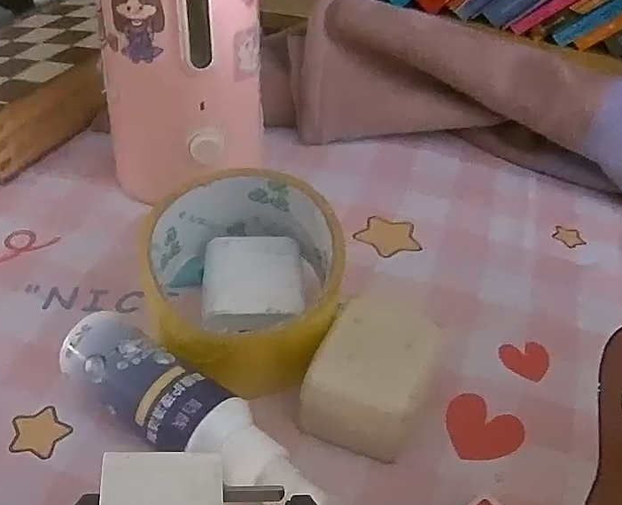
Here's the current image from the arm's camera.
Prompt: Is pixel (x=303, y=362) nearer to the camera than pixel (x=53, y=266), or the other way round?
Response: pixel (x=303, y=362)

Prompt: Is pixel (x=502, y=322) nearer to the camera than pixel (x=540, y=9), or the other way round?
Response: pixel (x=502, y=322)

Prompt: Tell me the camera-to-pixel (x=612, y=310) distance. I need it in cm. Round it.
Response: 32

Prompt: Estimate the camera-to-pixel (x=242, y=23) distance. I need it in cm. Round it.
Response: 31

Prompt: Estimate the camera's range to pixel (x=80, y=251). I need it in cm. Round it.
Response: 33

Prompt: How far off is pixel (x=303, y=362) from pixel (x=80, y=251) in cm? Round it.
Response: 14

